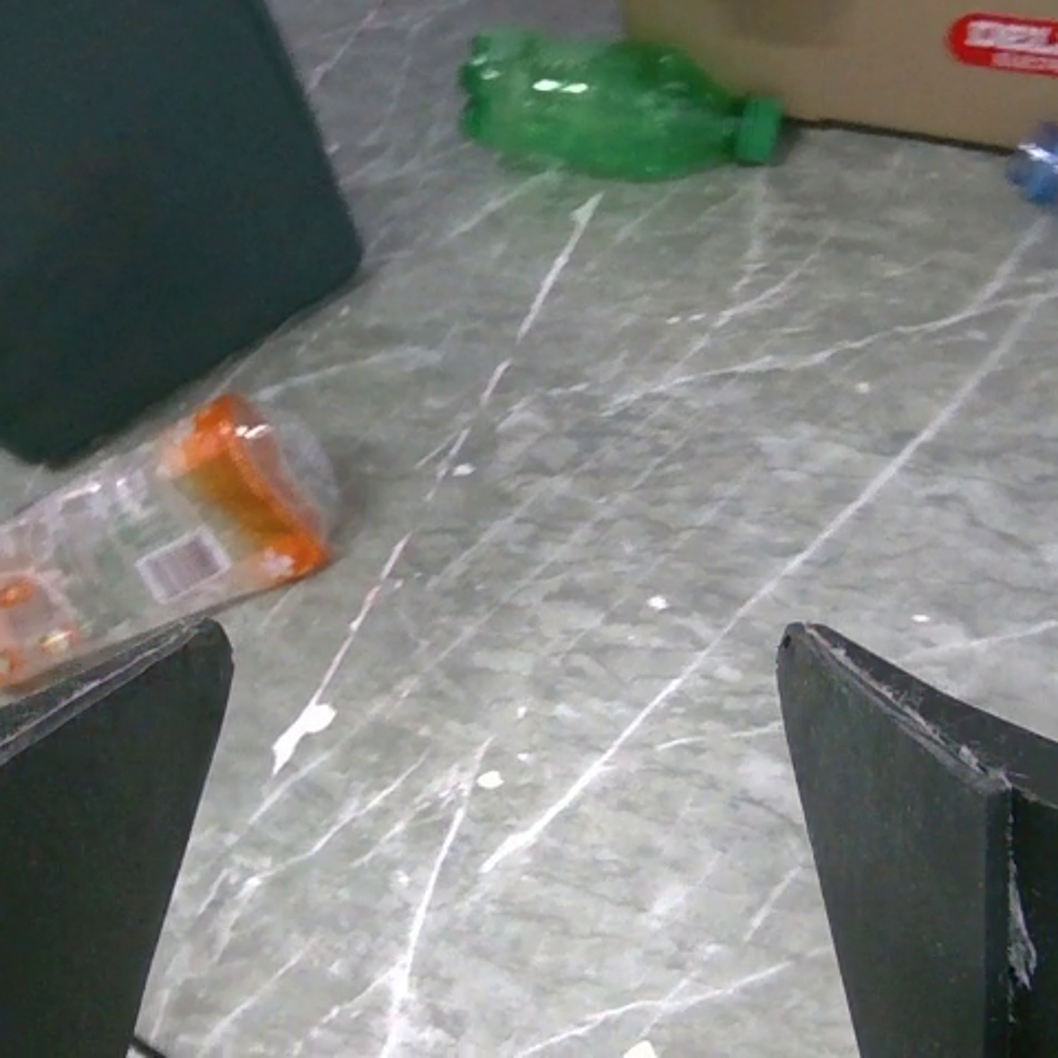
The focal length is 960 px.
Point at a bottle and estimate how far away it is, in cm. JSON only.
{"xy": [616, 111], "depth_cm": 47.1}
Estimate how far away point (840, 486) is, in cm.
38.9
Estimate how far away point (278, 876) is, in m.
0.361
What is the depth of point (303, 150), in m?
0.431
